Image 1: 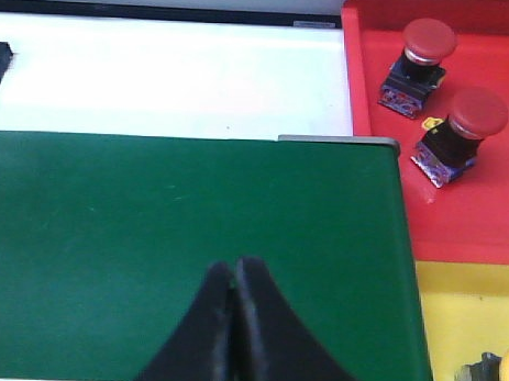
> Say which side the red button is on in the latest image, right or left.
right
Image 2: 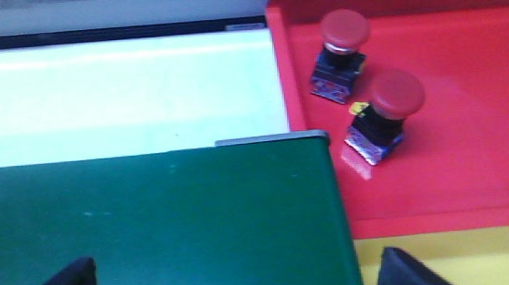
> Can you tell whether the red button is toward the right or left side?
right
